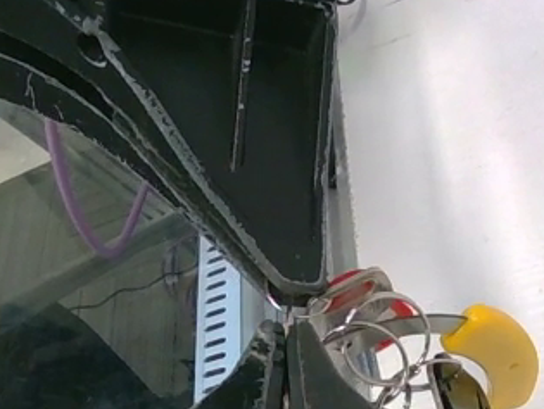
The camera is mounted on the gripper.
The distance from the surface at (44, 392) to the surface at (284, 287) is forty-three centimetres.
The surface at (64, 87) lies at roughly nineteen centimetres from the camera.
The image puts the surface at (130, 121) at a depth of seventeen centimetres.
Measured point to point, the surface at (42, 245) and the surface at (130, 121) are forty-nine centimetres apart.
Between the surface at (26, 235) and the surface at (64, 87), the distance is forty-nine centimetres.
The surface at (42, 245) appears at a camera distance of sixty-two centimetres.
